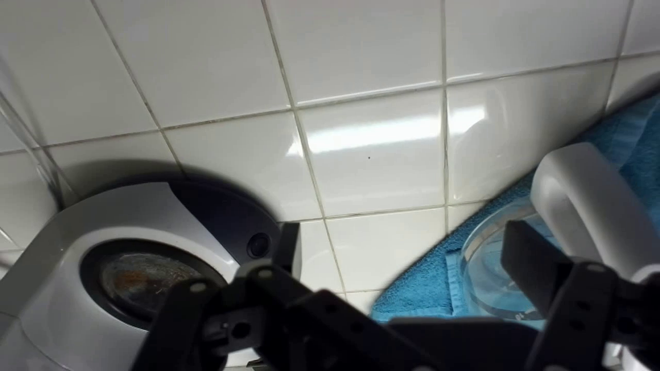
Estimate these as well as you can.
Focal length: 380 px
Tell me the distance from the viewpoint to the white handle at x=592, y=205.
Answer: approximately 21.6 centimeters
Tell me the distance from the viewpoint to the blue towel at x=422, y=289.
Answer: approximately 38.9 centimeters
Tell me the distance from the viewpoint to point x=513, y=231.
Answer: approximately 15.1 centimeters
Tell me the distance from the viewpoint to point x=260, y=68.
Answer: approximately 26.9 centimeters
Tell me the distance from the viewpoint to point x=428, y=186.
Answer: approximately 32.4 centimeters
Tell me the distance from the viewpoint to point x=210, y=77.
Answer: approximately 27.6 centimeters
